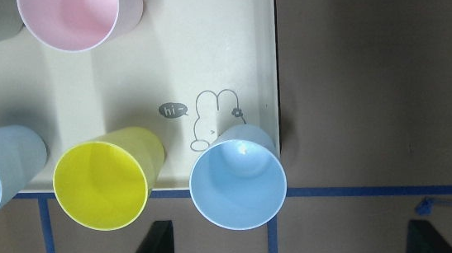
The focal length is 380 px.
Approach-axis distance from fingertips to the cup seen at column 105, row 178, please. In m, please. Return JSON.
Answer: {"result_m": 0.193}
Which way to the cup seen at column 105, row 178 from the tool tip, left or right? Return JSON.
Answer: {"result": "left"}
